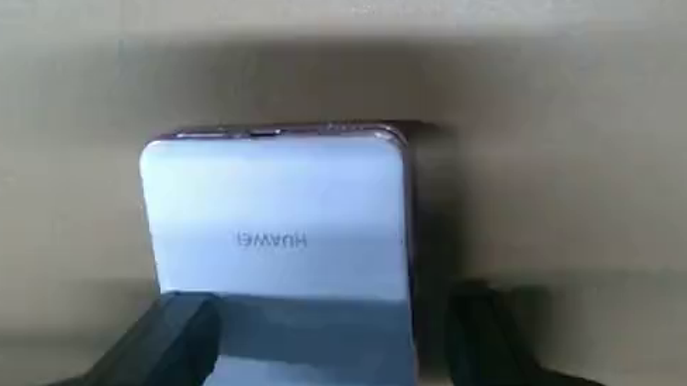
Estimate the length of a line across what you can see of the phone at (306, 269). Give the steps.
Actual size ≈ 7.0 cm
Edges: (156, 274), (413, 267)
Size in pixels = √((413 - 156)² + (274 - 267)²) = 257 px
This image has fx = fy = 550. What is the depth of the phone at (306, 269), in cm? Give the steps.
Distance from the camera = focal length × actual size / size in pixels = 550 × 7.0 / 257 = 15.0 cm
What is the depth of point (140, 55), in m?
0.15
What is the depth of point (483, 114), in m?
0.15
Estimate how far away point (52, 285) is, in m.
0.17
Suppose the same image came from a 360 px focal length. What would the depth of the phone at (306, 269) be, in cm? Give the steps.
Distance from the camera = focal length × actual size / size in pixels = 360 × 7.0 / 257 = 9.8 cm
